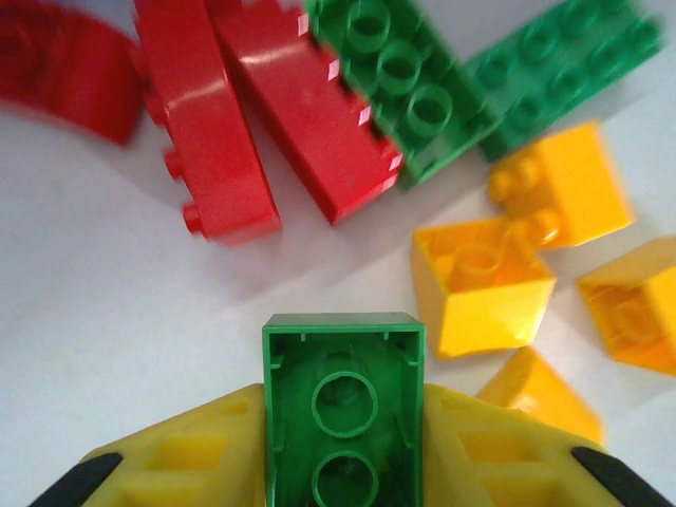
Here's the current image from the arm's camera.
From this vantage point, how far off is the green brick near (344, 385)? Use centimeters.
9.0

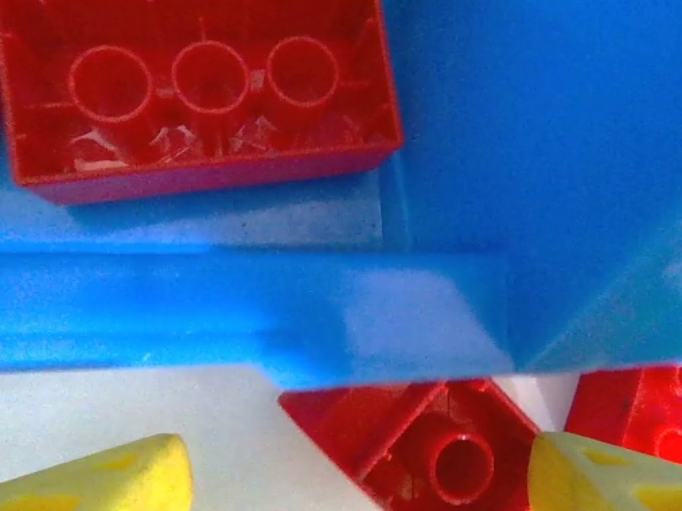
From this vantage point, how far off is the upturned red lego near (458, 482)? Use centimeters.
10.0

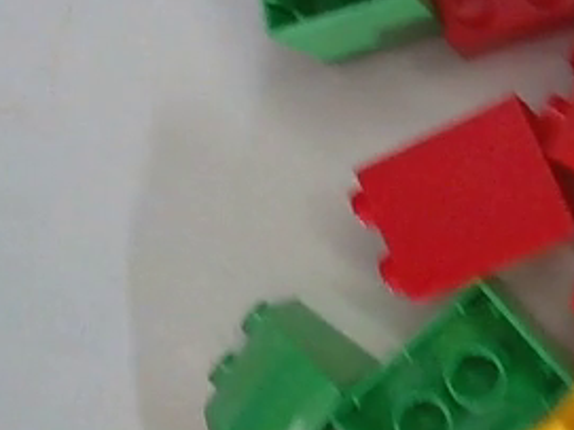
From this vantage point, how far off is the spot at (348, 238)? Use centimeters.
21.2

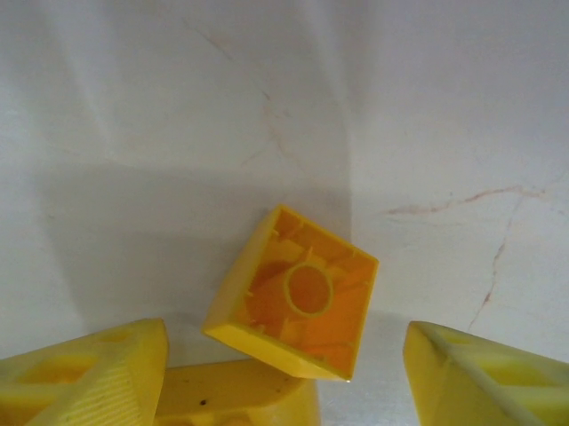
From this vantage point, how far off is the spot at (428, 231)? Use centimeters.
9.9

